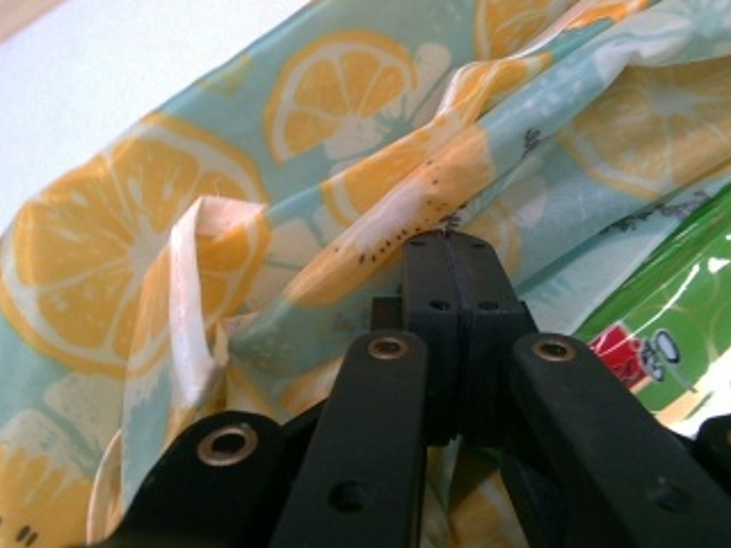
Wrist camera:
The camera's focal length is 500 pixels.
How far off is the point at (x=149, y=307) from the point at (x=633, y=190) (mm)?
=> 93 millimetres
How far off is the point at (x=46, y=268) from the point at (x=37, y=517) (mm)?
=> 42 millimetres
How far off is the point at (x=33, y=49) from the point at (x=407, y=106) (mm)?
=> 183 millimetres
From the camera, how far is the point at (x=149, y=307) (mm)?
=> 95 millimetres
The point at (x=314, y=174) — depth (mm)?
=> 102 millimetres
The point at (x=633, y=190) or the point at (x=33, y=49), which one's closer?
=> the point at (x=633, y=190)
Estimate depth: the point at (x=37, y=517). Report lengths in mm.
=> 88 millimetres
Tell me the distance from the viewpoint to the point at (x=407, y=106). Report lengths in mm.
=> 102 millimetres
